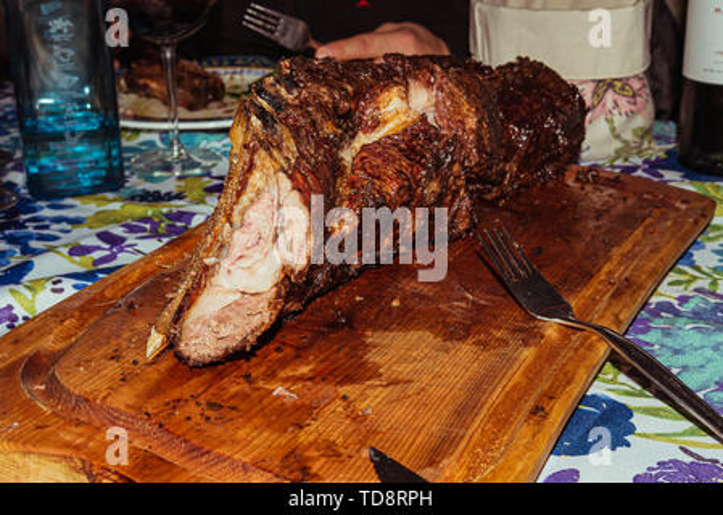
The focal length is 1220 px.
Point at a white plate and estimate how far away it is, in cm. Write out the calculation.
Position in the image: (200, 118)
Edge pixels: (121, 127), (272, 70)
Span in pixels = √((272 − 121)² + (127 − 70)²) = 161 px
Physical span ≈ 20.0 cm
Distance from the camera = focal length × physical span ÷ span in pixels = 1220 × 20.0 ÷ 161 = 151.6 cm
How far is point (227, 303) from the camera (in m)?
0.963
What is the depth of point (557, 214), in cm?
122.1
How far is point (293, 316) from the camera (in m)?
1.038
